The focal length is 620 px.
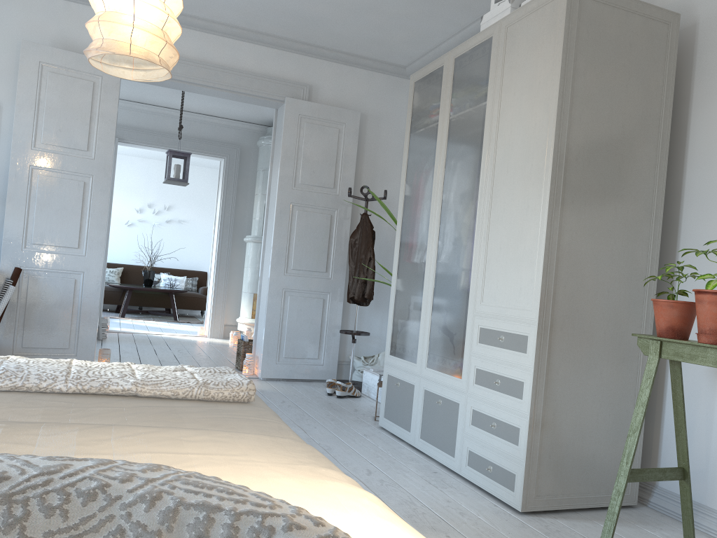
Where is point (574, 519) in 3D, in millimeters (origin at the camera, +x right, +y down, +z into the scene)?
(871, 963, 2503)

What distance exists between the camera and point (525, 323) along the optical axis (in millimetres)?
2569

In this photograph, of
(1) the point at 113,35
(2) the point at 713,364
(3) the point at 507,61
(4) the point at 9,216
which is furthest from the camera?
(4) the point at 9,216

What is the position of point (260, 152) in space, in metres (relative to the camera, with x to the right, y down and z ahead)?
(-1.25, -1.62, 7.88)

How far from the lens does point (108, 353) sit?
4829 millimetres

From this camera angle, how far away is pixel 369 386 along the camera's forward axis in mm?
4821

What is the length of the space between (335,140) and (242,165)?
3.13 metres

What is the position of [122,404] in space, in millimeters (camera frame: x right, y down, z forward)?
(-526, 276, 1381)

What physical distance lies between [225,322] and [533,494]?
20.0 ft

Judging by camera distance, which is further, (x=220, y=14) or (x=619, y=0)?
(x=220, y=14)

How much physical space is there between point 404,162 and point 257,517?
141 inches

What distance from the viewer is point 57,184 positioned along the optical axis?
4473mm

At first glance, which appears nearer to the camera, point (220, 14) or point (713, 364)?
point (713, 364)

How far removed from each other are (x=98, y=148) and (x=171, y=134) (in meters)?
3.31

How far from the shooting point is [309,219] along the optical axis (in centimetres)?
523

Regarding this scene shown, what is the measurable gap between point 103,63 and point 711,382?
278 centimetres

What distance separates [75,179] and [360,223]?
2167mm

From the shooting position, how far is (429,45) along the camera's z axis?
498 centimetres

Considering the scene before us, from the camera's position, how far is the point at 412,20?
4541 mm

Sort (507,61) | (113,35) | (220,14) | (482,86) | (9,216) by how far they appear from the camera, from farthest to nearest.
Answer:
(482,86) → (220,14) → (9,216) → (507,61) → (113,35)

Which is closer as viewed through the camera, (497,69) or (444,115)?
(497,69)

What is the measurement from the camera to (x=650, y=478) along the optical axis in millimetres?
2242

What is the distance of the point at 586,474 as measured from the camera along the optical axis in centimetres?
261
